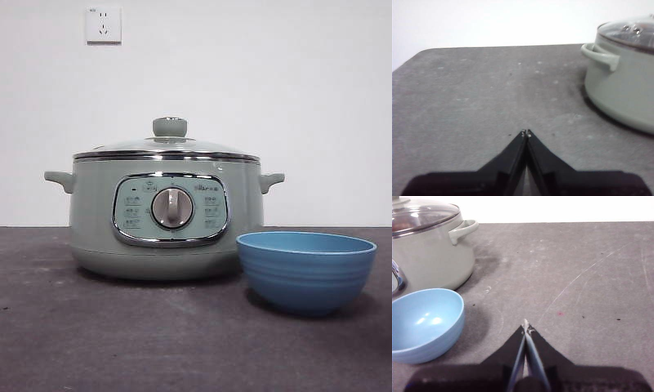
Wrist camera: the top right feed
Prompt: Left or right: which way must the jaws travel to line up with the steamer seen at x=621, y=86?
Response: right

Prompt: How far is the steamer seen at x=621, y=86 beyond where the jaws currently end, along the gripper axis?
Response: 15.6 cm

